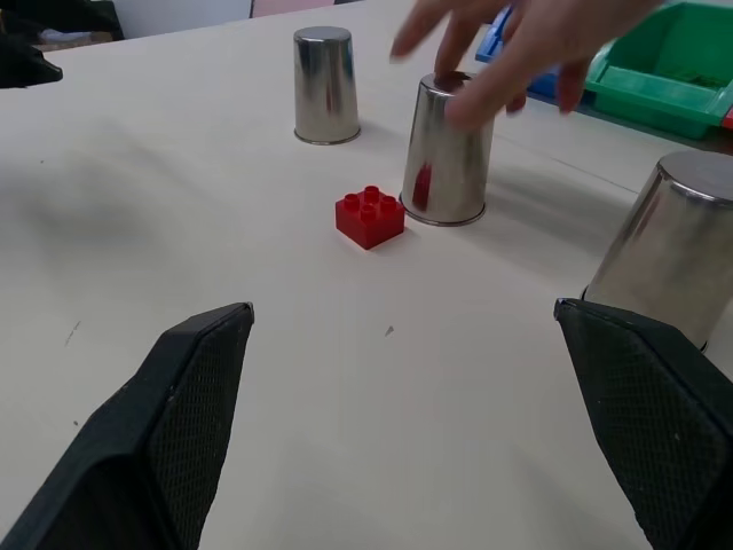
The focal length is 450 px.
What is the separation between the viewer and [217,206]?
0.303 meters

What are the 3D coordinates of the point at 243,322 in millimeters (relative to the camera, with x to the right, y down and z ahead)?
(-25, 10, 96)

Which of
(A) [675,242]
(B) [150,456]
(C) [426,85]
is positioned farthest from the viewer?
(C) [426,85]

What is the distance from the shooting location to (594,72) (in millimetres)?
409

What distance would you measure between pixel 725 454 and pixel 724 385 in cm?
1.2

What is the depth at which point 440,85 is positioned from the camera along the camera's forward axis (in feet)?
0.838

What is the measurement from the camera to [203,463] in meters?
0.071

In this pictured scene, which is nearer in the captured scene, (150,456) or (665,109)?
(150,456)

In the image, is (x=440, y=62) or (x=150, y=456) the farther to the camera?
(x=440, y=62)

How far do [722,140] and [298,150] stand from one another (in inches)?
14.46

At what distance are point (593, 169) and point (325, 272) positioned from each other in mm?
244

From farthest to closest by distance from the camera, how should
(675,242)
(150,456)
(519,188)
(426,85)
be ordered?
(519,188)
(426,85)
(675,242)
(150,456)

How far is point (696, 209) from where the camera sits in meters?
0.173

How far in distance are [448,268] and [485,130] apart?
0.083 metres

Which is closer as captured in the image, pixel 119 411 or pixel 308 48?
pixel 119 411

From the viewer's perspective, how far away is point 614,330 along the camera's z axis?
0.079 metres

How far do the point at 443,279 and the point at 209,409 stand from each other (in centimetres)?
19.5

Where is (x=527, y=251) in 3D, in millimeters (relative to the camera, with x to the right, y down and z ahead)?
(102, -14, 275)

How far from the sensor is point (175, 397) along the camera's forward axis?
6.3 cm

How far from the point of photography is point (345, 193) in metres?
0.322

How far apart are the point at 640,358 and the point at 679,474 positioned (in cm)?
1.7

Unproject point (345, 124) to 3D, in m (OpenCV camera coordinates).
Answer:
(-0.012, -0.125, 0.377)

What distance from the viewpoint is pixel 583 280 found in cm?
25.6
